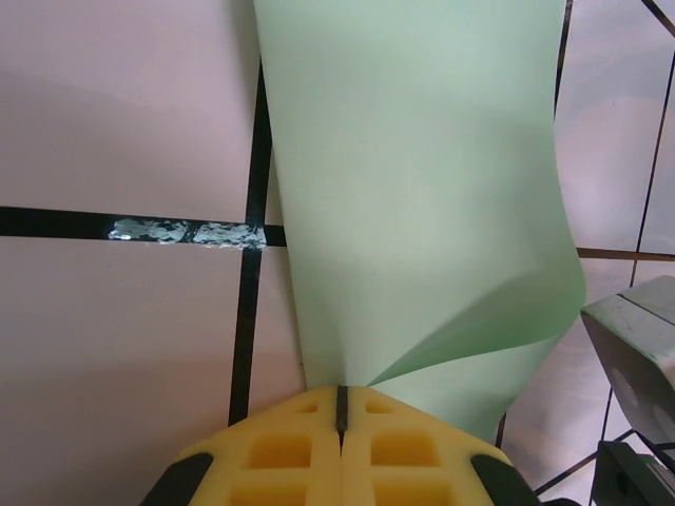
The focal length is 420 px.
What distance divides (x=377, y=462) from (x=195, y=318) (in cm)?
4.0

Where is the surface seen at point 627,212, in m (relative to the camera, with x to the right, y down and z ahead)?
(0.129, -0.019, 0.182)

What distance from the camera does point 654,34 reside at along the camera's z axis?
0.558 feet

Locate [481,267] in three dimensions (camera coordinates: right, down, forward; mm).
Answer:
(41, 3, 117)

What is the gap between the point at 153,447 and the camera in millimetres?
72

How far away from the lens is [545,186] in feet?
0.439

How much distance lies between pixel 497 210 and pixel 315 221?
61 millimetres

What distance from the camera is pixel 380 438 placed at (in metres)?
0.071

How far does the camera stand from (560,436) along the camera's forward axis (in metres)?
0.177

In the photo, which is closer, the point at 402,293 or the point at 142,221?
the point at 142,221

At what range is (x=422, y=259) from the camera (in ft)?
0.334

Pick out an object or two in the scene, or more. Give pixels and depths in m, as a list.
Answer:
- white tiles [115, 115]: 0.061 m
- paper [411, 200]: 0.097 m

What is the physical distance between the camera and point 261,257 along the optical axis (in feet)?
0.261

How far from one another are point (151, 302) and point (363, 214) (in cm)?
4.5

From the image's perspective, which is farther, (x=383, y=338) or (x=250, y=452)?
(x=383, y=338)

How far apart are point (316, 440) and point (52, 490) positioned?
42 millimetres

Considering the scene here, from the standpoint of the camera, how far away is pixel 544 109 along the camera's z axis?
129mm

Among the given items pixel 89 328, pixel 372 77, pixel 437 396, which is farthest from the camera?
pixel 437 396
